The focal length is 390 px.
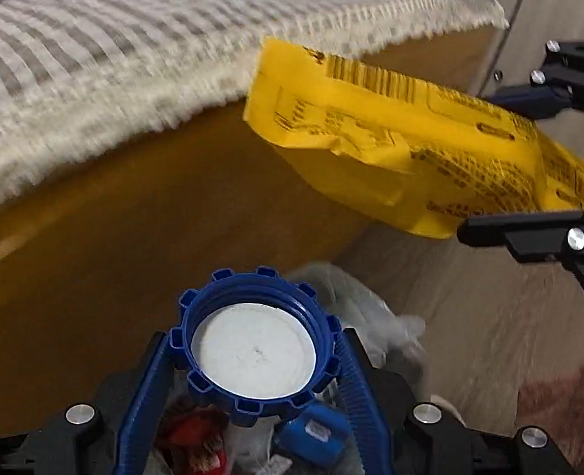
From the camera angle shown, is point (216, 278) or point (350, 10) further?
point (350, 10)

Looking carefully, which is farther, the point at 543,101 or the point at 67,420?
the point at 543,101

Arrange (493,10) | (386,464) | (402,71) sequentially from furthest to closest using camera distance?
(493,10) → (402,71) → (386,464)

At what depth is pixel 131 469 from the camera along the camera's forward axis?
6.1 cm

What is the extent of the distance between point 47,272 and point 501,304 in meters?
0.717

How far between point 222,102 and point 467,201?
0.105 meters

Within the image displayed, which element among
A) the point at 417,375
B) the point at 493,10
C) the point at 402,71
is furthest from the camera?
the point at 493,10

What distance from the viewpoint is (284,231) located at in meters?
0.296

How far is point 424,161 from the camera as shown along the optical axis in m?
0.123

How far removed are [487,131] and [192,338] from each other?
131mm

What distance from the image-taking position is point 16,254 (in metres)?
0.108

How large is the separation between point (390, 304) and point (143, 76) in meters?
0.546

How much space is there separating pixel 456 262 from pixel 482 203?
1.976 feet

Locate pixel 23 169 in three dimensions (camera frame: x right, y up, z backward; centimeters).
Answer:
(-8.4, 2.2, -9.9)

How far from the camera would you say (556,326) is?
0.632 m

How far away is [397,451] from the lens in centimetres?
6.5

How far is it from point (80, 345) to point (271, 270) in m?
0.110

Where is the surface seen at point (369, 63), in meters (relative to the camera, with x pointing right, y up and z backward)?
(0.052, 0.111, -0.227)

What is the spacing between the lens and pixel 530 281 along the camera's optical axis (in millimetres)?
692

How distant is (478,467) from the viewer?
0.061 m

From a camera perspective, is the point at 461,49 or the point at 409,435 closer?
the point at 409,435

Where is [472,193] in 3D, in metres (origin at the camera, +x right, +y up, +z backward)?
(0.067, 0.016, -0.131)

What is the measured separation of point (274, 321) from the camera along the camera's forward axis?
129mm
